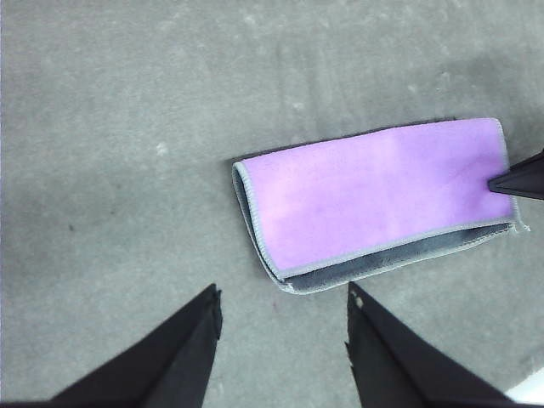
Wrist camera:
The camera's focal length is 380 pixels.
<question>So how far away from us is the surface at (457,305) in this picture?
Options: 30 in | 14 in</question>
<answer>14 in</answer>
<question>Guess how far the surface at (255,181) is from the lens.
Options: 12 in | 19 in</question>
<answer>12 in</answer>
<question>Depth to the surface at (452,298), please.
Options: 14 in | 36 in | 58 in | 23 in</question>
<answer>14 in</answer>
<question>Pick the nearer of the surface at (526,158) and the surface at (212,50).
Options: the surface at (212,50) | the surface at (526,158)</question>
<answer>the surface at (212,50)</answer>
